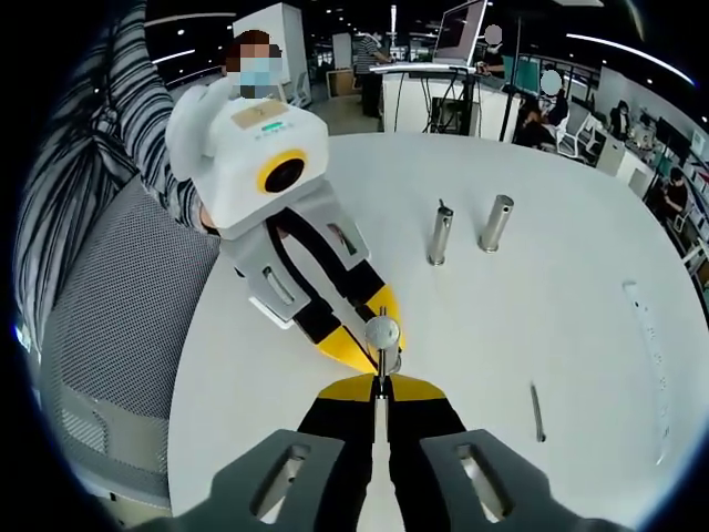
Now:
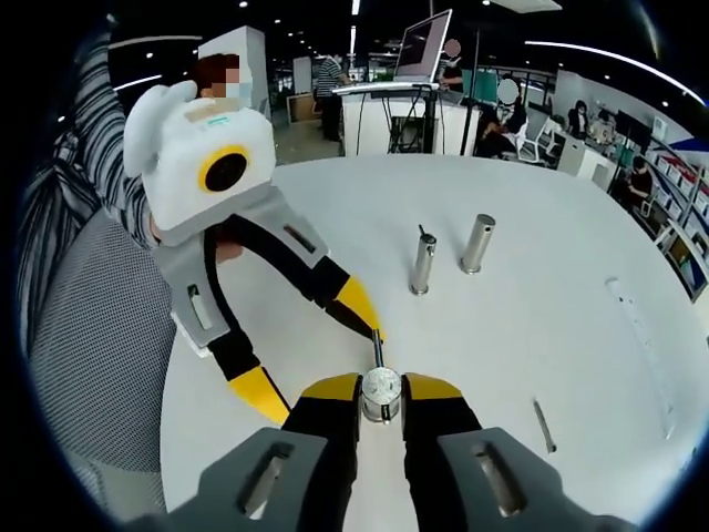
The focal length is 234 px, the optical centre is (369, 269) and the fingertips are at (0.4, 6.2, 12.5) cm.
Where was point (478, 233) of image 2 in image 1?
[497, 213]
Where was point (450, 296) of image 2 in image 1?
[464, 270]
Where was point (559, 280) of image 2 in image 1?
[573, 272]
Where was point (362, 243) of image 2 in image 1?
[389, 213]
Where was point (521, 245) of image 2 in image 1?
[540, 232]
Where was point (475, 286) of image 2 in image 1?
[490, 264]
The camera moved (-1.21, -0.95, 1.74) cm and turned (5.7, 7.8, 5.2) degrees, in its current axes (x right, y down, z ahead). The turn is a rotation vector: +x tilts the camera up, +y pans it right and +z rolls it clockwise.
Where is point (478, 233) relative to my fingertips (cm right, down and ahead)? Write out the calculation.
In image 1: (497, 213)
Lens distortion: too large to triangulate
Depth by eye: about 20.1 cm
Right of the camera: about 10.3 cm
Down from the camera: about -3.4 cm
Offset = (right, down, depth) - fingertips = (10.3, -3.4, 20.1) - (0.4, 6.2, 12.5) = (9.9, -9.6, 7.6) cm
Between the fingers? no
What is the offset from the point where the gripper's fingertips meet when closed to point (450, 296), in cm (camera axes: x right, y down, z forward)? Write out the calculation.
In image 1: (464, 270)
Lens distortion: too large to triangulate
Depth by eye: about 21.5 cm
Right of the camera: about 7.8 cm
Down from the camera: about 2.6 cm
Offset = (right, down, depth) - fingertips = (7.8, 2.6, 21.5) - (0.4, 6.2, 12.5) = (7.4, -3.6, 9.0) cm
Between the fingers? no
